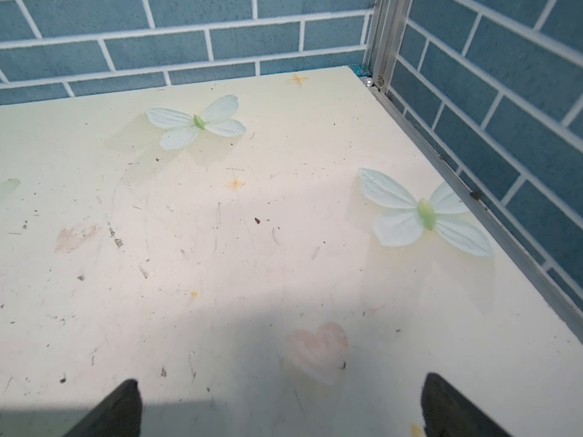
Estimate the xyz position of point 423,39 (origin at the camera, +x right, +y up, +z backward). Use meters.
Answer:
(0.162, 0.207, -0.367)

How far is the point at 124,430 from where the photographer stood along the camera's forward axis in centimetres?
8.1

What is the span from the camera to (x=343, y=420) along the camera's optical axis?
0.474 feet

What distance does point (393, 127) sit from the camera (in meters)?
0.317

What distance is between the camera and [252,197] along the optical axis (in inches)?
9.40

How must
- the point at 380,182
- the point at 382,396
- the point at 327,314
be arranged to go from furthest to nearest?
the point at 380,182 > the point at 327,314 > the point at 382,396

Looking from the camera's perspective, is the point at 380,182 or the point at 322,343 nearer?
the point at 322,343

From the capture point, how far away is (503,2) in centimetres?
26.8

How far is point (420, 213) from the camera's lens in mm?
239

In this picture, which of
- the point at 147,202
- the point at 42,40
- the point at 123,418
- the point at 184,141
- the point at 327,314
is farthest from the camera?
the point at 42,40

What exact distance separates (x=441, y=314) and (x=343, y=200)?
0.105m

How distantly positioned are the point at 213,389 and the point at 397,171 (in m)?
0.224

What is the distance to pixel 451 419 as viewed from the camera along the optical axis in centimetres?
7.8

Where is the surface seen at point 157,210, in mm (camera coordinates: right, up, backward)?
(-110, 6, -224)

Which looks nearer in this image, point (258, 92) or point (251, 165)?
point (251, 165)

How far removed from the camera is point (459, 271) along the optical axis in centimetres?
20.7

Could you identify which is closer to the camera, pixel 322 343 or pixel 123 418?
pixel 123 418

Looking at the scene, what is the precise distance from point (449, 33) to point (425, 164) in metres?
0.161

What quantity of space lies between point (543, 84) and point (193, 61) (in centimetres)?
37.0

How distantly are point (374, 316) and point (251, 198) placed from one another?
0.126 metres

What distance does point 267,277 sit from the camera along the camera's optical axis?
192mm

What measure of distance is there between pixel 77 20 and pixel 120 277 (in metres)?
0.303

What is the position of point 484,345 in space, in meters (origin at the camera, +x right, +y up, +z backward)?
(0.113, -0.070, -0.175)
